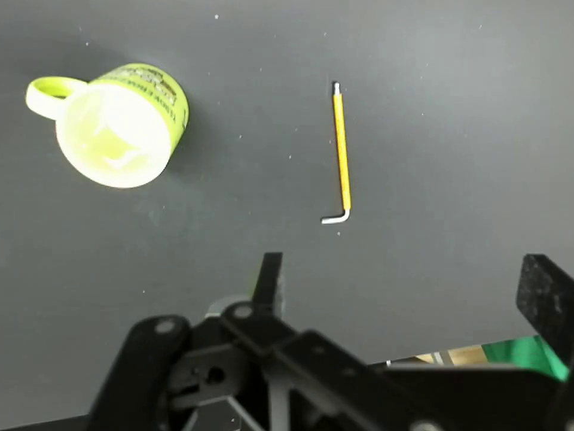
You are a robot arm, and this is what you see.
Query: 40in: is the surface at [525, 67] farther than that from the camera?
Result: No.
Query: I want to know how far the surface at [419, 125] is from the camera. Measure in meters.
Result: 0.461
